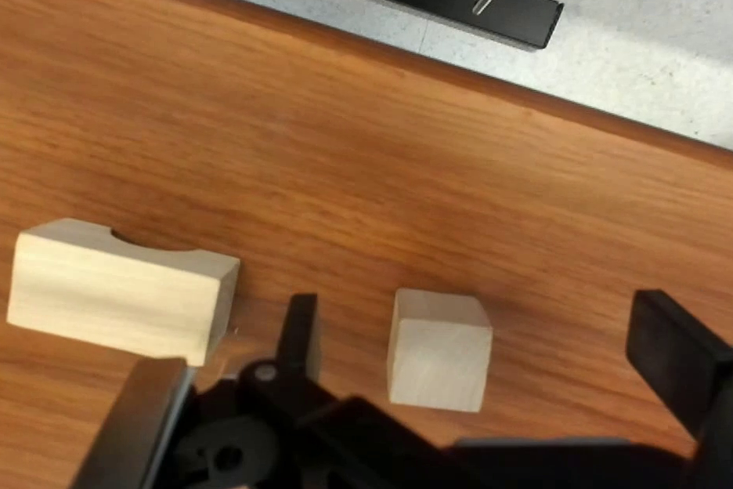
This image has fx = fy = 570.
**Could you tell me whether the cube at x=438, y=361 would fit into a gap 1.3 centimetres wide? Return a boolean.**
false

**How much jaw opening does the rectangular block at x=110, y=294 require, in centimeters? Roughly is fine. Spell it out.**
three centimetres

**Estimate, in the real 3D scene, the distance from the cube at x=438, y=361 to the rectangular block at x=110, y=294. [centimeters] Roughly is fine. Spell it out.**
eleven centimetres

